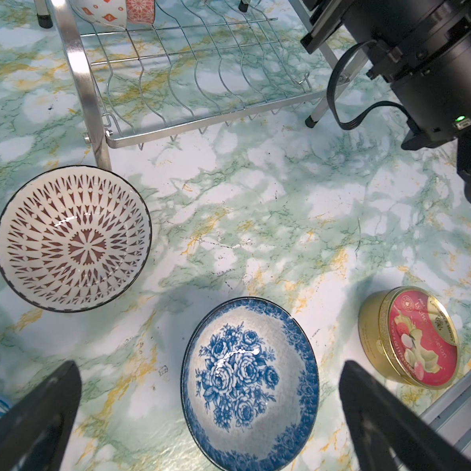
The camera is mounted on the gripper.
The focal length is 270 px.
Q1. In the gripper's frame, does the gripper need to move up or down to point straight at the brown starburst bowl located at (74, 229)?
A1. Down

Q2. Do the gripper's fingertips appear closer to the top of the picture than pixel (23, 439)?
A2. Yes

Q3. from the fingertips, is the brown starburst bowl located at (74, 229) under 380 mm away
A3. Yes

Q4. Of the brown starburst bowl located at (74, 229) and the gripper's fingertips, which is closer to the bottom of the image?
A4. The gripper's fingertips

